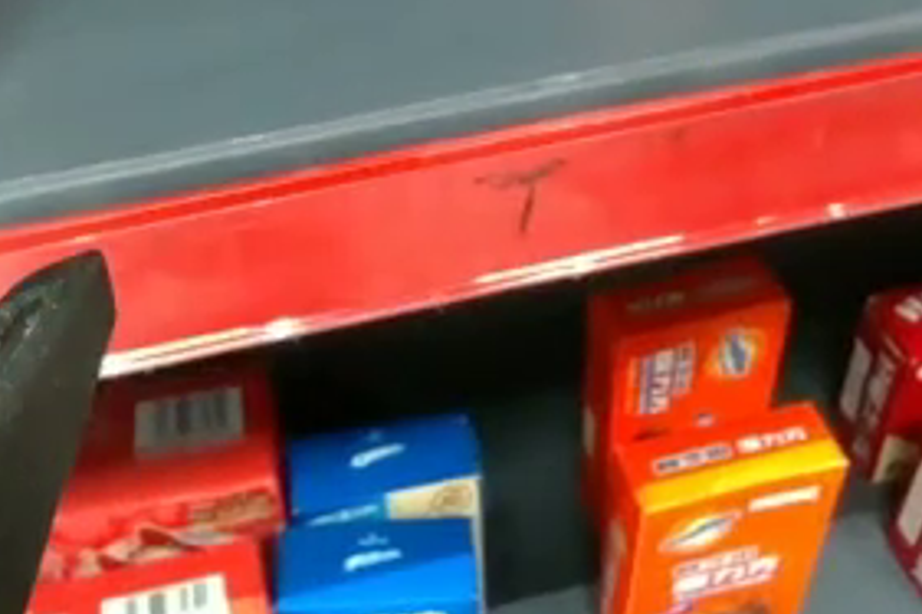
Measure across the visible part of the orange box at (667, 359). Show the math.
Actual size ~ 12.0 cm
Edges: (585, 409), (781, 290)
Size in pixels = sqrt((781 - 585)**2 + (409 - 290)**2) = 229 px
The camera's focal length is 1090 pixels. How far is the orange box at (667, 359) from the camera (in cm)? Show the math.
Depth = focal length * actual size / size in pixels = 1090 * 12.0 / 229 = 57.1 cm
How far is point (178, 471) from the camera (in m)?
0.528
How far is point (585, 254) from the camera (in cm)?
28.4
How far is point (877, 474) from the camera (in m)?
0.663
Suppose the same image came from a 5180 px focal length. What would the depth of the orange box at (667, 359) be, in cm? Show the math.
Depth = focal length * actual size / size in pixels = 5180 * 12.0 / 229 = 271.4 cm
